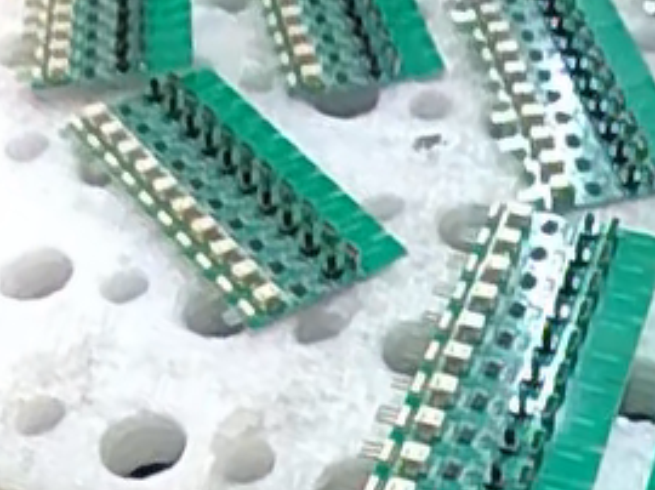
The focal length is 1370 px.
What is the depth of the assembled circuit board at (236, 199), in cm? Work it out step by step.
Endpoints: (143, 83), (333, 296)
Physical span ≈ 10.2 cm
Span in pixels = sqrt((333 - 143)^2 + (296 - 83)^2) = 285 px
Depth = focal length * physical span / span in pixels = 1370 * 10.2 / 285 = 49.0 cm
